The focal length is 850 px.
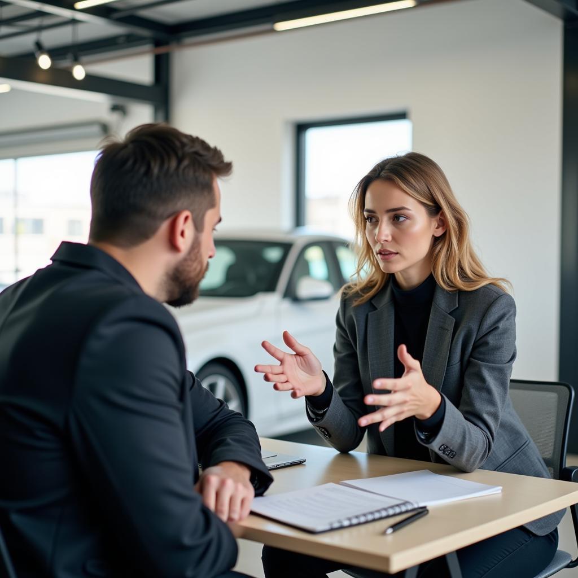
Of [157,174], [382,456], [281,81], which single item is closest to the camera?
[157,174]

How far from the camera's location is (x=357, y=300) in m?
2.66

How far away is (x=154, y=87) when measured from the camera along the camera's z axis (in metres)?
8.87

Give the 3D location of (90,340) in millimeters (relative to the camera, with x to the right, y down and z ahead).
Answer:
(-299, 78, 1281)

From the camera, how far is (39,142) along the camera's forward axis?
1080 centimetres

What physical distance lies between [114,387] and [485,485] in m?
0.93

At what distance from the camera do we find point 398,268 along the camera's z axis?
2.46m

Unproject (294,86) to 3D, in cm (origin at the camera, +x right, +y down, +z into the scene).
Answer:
(6, -190, 802)

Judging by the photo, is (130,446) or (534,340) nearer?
(130,446)

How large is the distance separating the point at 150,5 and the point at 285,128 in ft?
5.53

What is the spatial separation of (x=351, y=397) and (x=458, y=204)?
66 cm

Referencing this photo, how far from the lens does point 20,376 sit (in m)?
1.34

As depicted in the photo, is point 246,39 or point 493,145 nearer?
point 493,145

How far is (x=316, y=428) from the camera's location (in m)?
2.40

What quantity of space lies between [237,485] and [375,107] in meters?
6.23

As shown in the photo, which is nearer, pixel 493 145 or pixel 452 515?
pixel 452 515

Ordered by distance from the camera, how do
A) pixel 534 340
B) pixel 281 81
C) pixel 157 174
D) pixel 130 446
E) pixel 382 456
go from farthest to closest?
1. pixel 281 81
2. pixel 534 340
3. pixel 382 456
4. pixel 157 174
5. pixel 130 446

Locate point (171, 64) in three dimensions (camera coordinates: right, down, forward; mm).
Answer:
(-1248, -2386, 9039)

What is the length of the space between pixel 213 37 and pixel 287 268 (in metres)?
3.81

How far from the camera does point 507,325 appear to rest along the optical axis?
7.51ft

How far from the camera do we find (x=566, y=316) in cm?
609

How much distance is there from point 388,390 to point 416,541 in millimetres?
1058

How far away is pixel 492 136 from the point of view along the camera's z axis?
668 centimetres
